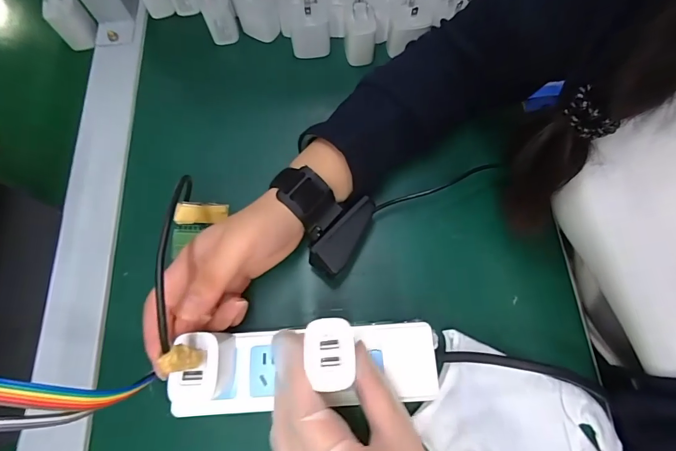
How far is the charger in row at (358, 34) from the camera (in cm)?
40.3
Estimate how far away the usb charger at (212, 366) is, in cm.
25.7
